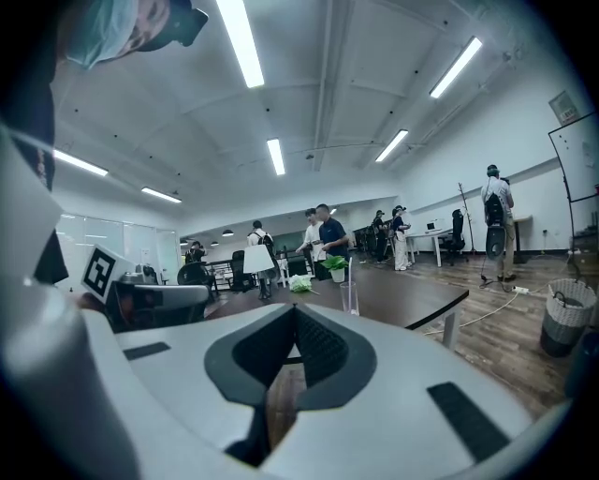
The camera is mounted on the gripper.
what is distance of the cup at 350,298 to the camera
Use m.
0.50 m
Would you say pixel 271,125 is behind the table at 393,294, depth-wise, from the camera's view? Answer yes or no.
yes
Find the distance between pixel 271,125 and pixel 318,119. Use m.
1.01 m
